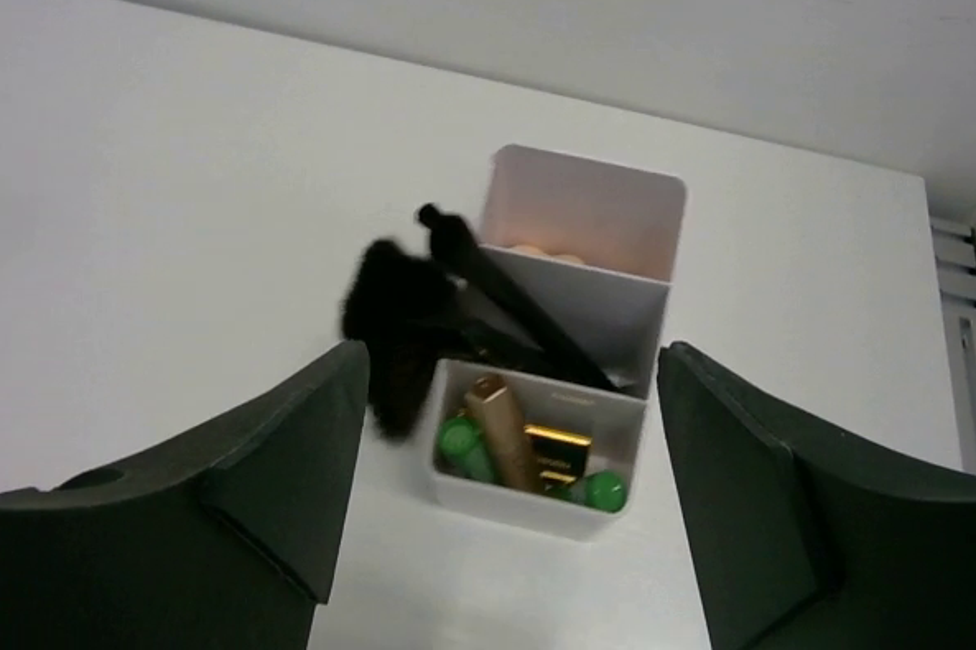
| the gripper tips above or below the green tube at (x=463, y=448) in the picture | above |
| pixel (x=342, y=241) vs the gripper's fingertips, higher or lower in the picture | higher |
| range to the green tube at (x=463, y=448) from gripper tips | 161 millimeters |
